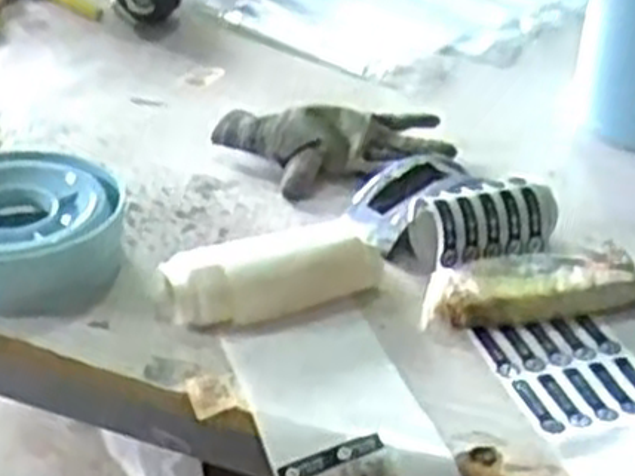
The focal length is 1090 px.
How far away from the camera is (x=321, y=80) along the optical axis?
109.5 cm

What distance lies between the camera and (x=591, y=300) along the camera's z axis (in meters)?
0.745

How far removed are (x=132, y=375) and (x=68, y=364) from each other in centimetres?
4.4

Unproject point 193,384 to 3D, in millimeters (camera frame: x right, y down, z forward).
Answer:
(-77, 91, 679)

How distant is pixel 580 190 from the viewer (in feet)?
2.838

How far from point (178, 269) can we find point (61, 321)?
0.089 m

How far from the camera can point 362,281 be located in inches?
29.75

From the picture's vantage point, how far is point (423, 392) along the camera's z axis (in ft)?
2.208

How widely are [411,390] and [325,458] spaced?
0.238 ft

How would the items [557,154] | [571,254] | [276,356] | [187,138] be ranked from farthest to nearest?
1. [557,154]
2. [187,138]
3. [571,254]
4. [276,356]

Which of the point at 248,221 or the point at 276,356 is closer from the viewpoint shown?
the point at 276,356

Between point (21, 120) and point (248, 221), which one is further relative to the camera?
point (21, 120)

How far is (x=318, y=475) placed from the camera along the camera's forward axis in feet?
2.084

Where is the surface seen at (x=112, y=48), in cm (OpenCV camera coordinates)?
(-21.0, -19.4, 111.8)

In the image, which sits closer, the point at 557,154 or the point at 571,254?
the point at 571,254

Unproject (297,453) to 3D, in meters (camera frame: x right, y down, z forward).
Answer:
(-0.012, 0.127, 0.643)

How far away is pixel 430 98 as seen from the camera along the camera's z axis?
1.121m

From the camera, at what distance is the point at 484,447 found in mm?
641

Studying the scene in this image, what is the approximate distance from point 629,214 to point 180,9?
1.782 feet

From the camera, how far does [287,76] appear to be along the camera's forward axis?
1.093 metres

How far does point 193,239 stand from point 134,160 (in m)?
0.127

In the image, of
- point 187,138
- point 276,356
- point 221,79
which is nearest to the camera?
point 276,356

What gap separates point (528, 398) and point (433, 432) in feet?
0.220
